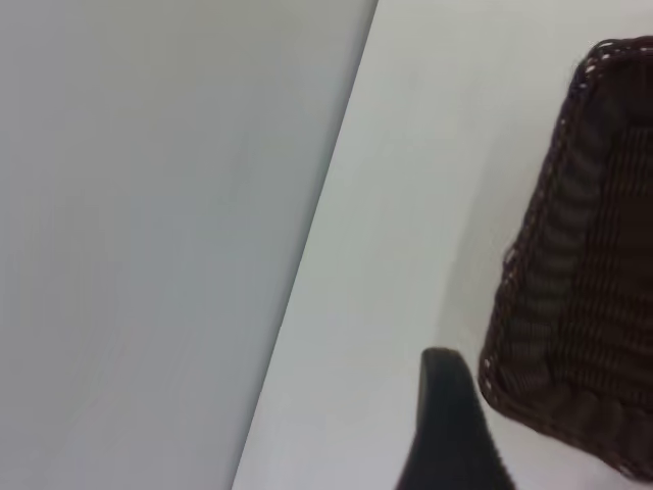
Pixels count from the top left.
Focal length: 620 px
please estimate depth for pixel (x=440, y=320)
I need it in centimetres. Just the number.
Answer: 66.0
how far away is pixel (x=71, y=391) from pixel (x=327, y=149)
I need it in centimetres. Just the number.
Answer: 41.1
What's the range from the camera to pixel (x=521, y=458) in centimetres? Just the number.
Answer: 59.4
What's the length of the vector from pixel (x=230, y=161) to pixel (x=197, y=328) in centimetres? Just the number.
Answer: 19.4
